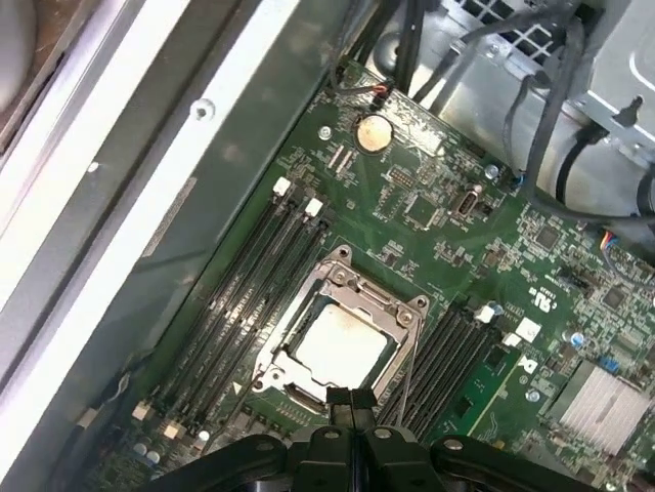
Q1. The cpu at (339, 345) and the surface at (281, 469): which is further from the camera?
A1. The cpu at (339, 345).

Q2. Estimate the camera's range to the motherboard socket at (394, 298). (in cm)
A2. 24.0 centimeters.

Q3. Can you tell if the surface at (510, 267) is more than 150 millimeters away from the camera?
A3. Yes.

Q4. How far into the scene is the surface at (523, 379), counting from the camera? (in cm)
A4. 25.4 centimeters.

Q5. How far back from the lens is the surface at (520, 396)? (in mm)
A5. 255 millimeters.

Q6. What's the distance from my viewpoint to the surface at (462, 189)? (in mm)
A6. 243 millimeters.

